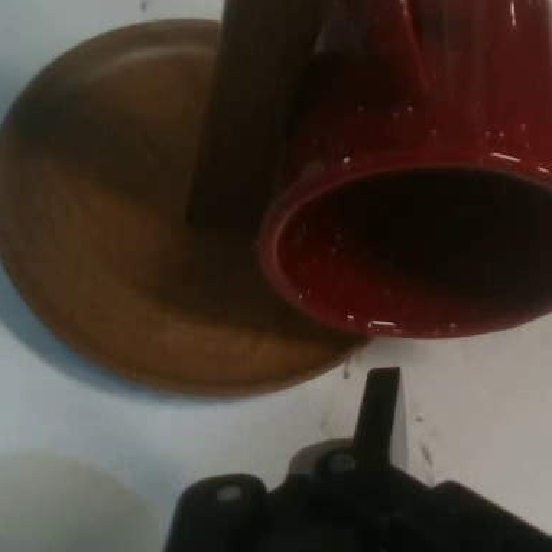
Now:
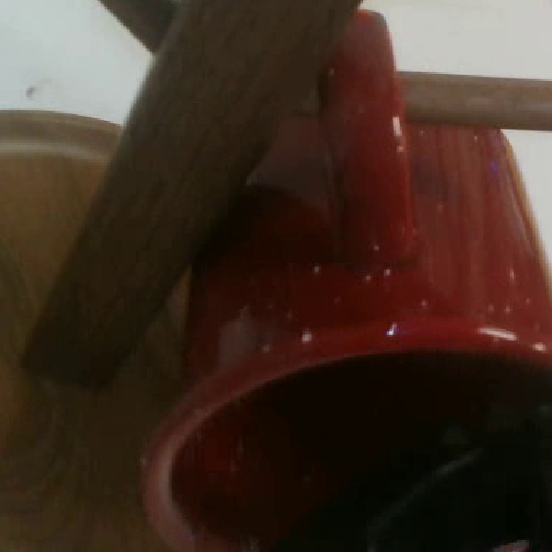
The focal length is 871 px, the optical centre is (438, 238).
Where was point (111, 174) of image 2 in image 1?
[218, 62]
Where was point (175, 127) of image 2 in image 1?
[254, 20]
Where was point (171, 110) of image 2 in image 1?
[248, 8]
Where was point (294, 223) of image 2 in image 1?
[352, 77]
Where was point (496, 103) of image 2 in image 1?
out of view
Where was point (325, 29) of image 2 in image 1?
out of view
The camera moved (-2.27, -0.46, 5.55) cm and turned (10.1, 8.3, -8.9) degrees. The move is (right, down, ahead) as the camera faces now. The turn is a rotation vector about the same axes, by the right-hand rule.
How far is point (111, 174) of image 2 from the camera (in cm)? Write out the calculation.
Match in image 1: (218, 62)
Lens distortion: small
With the camera's turn undone = (218, 62) rotated by (-10.1, -8.3, 8.9) degrees = (104, 171)
Shift in x = 104 - 111 = -7 px, too small to triangulate
Depth by eye ≈ 17.0 cm
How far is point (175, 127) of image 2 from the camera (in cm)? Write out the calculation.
Match in image 1: (254, 20)
Lens distortion: small
With the camera's turn undone = (254, 20) rotated by (-10.1, -8.3, 8.9) degrees = (150, 137)
Shift in x = 150 - 175 = -25 px
Pixels from centre = 150 - 438 = -288 px
Depth = (focal length × move right - pixels from centre × move ahead) / shift = (871 × (-2.27) - (-288) × 5.55) / (-25) = (-1977.17 - (-1598.4)) / (-25) = -378.77 / (-25) = 15.2 cm
